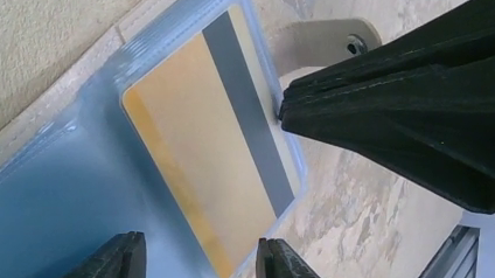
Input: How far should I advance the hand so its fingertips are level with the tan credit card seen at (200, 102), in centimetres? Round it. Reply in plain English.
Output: Roughly 4 cm ahead of the tips.
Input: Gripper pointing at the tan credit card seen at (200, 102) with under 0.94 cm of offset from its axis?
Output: No
